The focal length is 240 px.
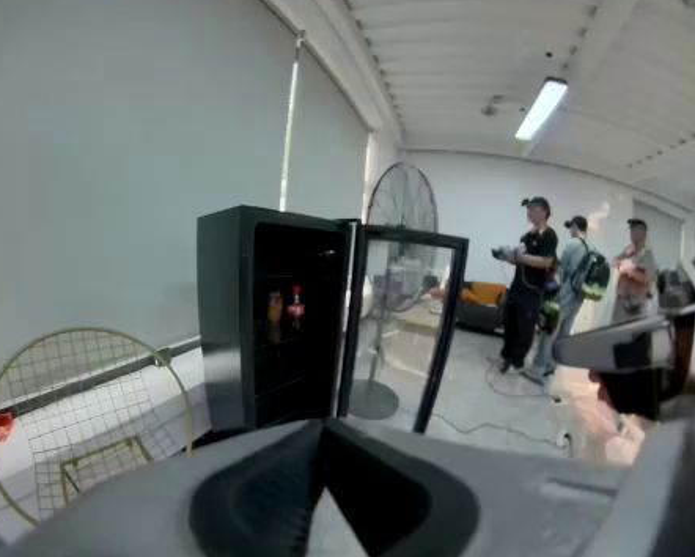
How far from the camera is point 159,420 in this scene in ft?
1.852

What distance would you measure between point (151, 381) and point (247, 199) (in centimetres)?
94.1

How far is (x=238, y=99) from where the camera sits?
94.6 centimetres

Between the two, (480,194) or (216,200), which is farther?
(480,194)

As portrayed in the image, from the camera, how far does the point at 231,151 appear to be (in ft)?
3.213

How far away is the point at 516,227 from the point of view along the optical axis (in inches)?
103.40

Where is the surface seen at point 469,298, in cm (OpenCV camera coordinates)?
(148.7, 21.7, 279.7)

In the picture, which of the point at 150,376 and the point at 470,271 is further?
the point at 470,271

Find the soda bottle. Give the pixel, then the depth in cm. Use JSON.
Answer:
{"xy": [294, 310], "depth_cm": 74.3}

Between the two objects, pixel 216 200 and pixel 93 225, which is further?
pixel 216 200

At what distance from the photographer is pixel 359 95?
1.922 m

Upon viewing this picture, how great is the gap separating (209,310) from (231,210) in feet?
1.066

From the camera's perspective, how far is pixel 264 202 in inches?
48.45

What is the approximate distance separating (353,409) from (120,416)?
0.819 meters

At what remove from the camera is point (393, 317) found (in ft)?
2.611

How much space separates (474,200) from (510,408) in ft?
7.842

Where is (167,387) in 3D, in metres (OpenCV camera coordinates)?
(-0.633, 0.384, 0.640)

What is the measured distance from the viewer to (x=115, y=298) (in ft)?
1.911
